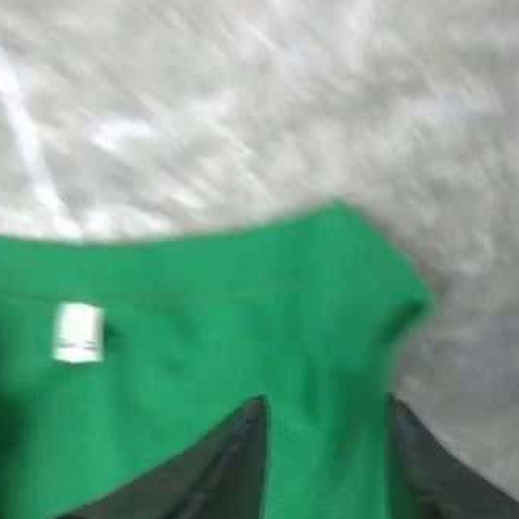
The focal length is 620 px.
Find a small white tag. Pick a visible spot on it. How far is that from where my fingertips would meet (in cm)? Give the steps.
Where the fingertips would meet: at (324, 415), depth ≈ 14.9 cm
Small white tag: at (76, 334), depth ≈ 19.5 cm
Forward = object depth - fingertip depth = 19.5 - 14.9 = 4.6 cm
Right of the fingertips ≈ -8.1 cm
Down from the fingertips ≈ -2.0 cm
Total distance = sqrt(forward^2 + right^2 + down^2) = sqrt(4.6^2 + (-8.1)^2 + (-2.0)^2) = 9.5 cm
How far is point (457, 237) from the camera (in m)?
0.195
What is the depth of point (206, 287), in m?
0.200
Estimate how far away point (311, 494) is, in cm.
20.1
